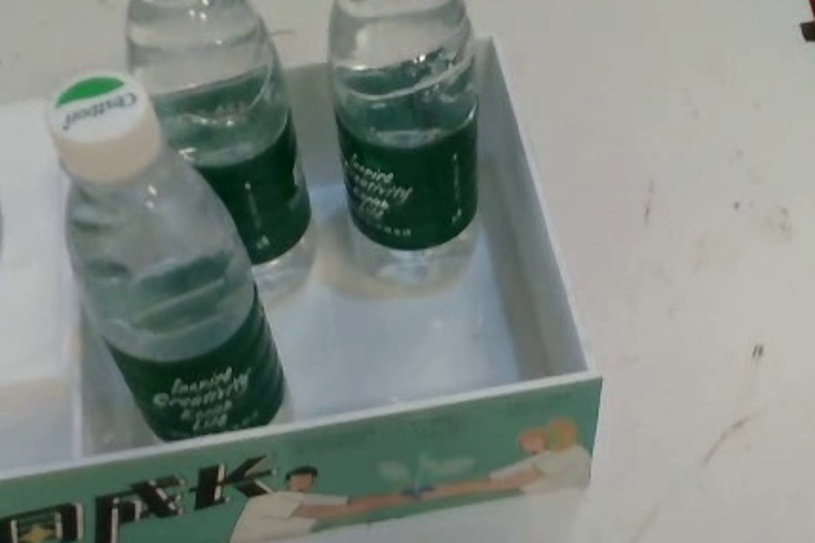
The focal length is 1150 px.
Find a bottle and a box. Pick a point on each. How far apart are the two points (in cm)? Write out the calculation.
Bottle: at (401, 27), depth ≈ 42.6 cm
Box: at (375, 350), depth ≈ 53.1 cm
Gap in the image plane ≈ 11.3 cm
Depth gap = 53.1 - 42.6 = 10.5 cm
Total distance = √(gap in the image plane² + depth gap²) = √(11.3² + 10.5²) = 15.4 cm
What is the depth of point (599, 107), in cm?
61.2
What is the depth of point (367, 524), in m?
0.49
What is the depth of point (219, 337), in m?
0.41
